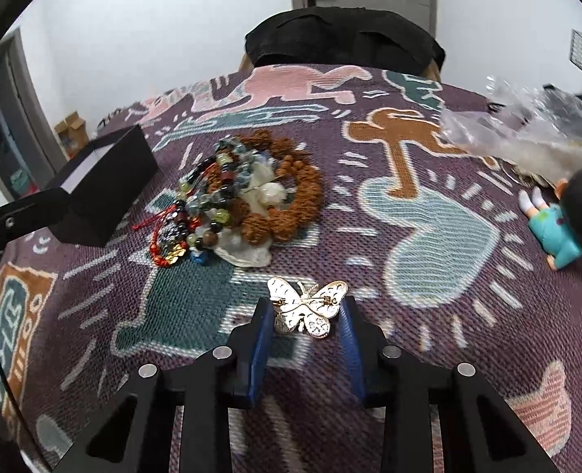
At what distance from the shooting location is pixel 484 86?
72.1 cm

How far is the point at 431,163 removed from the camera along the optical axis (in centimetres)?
20.4

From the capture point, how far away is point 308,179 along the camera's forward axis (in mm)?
177

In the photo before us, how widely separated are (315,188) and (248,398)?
0.139 meters

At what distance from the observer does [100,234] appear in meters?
0.177

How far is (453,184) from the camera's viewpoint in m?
0.182

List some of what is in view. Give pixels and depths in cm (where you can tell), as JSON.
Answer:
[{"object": "small doll", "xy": [576, 220]}, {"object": "crumpled clear plastic bag", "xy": [538, 134]}, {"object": "gold butterfly brooch", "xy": [300, 315], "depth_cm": 12.2}]

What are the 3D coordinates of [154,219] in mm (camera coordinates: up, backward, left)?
(15, -193, 117)

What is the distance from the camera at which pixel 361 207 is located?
175 mm

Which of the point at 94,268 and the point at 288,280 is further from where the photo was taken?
the point at 94,268

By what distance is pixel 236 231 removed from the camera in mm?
147

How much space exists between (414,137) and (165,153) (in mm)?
292

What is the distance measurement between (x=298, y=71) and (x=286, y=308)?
38.9 centimetres

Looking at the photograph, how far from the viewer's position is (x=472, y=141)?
178mm

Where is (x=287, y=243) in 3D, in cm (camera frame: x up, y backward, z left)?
(-0.5, -16.1, 0.2)

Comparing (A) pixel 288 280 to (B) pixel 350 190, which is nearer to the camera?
(A) pixel 288 280

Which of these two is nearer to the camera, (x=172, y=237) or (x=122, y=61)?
(x=172, y=237)

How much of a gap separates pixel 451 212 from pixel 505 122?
17.2 cm
